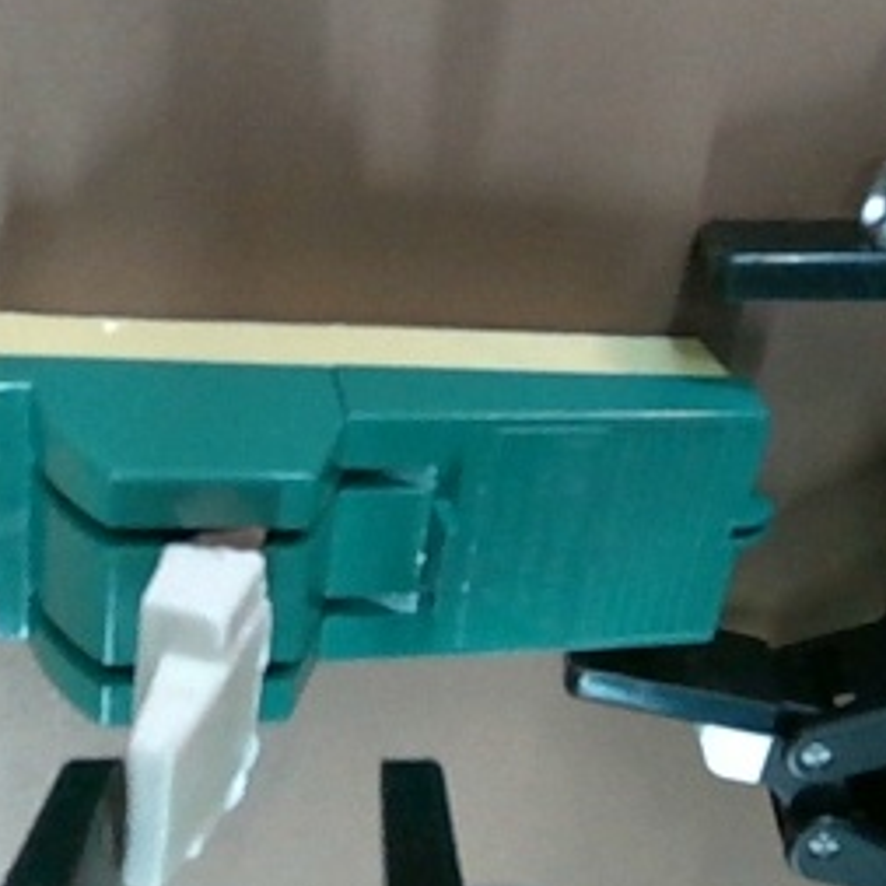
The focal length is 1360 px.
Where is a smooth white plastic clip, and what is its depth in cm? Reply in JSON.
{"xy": [204, 611], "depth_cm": 16.1}
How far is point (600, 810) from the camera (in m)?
0.273
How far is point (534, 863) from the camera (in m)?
0.276
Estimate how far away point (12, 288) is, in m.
0.205
